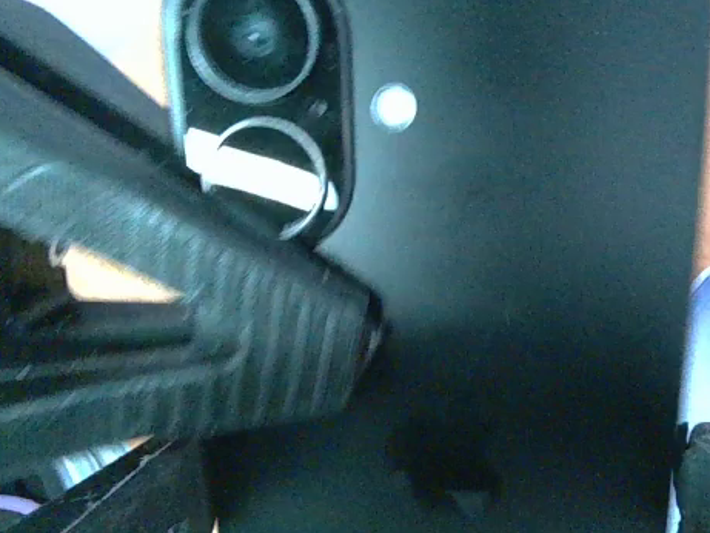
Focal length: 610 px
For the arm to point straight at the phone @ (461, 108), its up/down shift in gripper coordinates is 5 centimetres up.
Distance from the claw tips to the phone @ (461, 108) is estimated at 5 centimetres.
